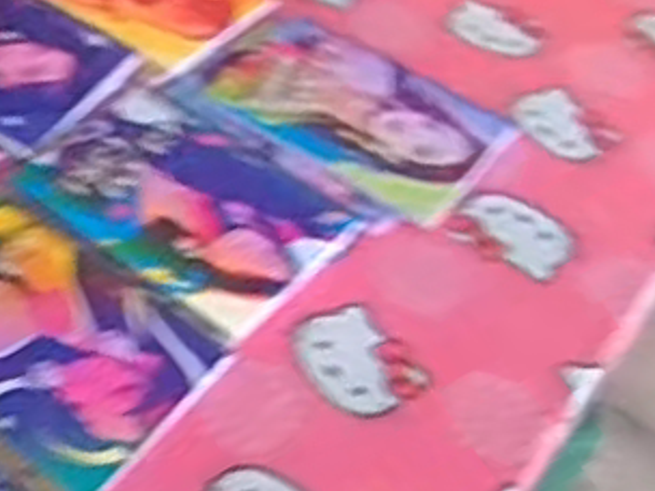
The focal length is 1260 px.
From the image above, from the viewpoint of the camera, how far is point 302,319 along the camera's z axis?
2.773 ft

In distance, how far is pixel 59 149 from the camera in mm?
894

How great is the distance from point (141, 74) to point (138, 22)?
7.0 cm

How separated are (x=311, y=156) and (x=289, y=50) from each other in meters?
0.128

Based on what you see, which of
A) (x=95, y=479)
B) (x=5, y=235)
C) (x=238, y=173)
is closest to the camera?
(x=95, y=479)

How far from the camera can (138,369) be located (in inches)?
30.66

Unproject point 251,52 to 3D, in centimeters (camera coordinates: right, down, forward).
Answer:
(-6.0, -15.6, 102.1)

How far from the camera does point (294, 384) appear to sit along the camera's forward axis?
2.669 feet

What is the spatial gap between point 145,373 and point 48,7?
1.203 ft

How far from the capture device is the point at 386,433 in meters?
0.807

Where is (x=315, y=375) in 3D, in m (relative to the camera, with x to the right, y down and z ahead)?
(-0.009, 0.082, 0.823)

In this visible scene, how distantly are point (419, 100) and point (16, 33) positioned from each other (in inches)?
12.73

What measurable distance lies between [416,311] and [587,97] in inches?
12.58

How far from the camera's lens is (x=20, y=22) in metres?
0.976

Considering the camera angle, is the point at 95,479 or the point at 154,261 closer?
the point at 95,479

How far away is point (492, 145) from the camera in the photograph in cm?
101.3

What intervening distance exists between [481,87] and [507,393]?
370 mm

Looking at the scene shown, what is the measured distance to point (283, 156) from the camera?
37.34 inches

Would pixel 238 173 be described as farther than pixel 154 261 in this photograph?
Yes

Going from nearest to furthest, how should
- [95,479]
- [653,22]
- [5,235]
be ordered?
[95,479] → [5,235] → [653,22]

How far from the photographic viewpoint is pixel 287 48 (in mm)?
1036

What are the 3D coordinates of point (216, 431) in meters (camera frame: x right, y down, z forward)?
(-0.067, 0.112, 0.773)
